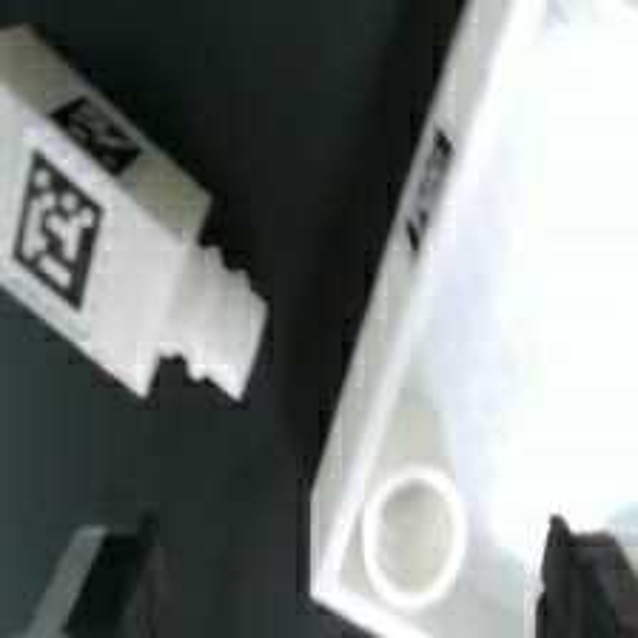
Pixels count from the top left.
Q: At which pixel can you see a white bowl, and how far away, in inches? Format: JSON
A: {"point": null, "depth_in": null}
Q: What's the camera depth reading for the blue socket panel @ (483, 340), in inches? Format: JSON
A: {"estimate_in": null}
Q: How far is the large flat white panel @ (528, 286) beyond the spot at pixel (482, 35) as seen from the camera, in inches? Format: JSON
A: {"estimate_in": 1.3}
